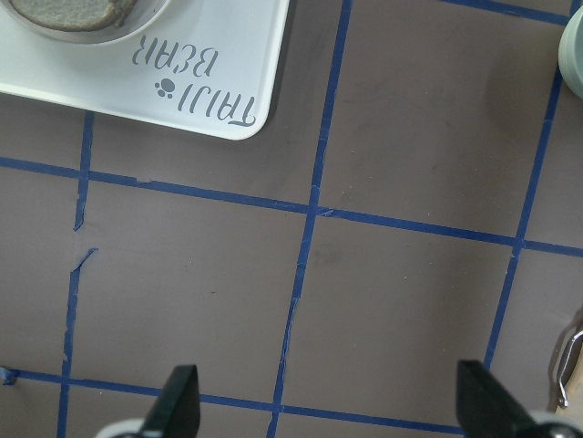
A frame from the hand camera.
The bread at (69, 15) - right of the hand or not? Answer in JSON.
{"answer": false}

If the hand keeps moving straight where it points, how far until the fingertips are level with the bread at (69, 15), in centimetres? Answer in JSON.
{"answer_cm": 26.0}

